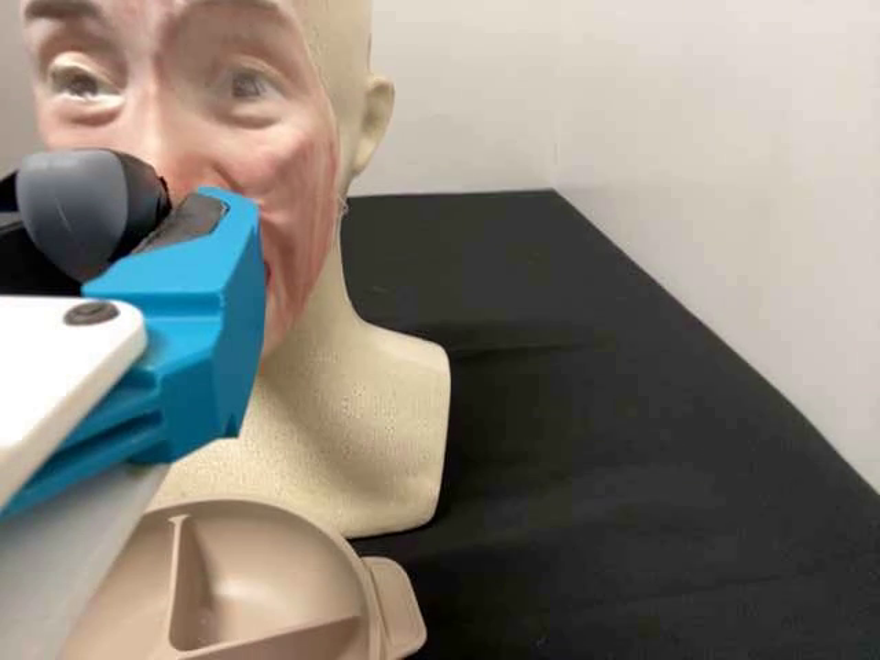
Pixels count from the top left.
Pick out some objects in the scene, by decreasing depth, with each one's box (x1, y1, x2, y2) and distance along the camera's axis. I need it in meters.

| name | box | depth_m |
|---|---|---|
| beige divided plate | [62, 500, 426, 660] | 0.304 |
| mannequin head | [22, 0, 393, 352] | 0.221 |

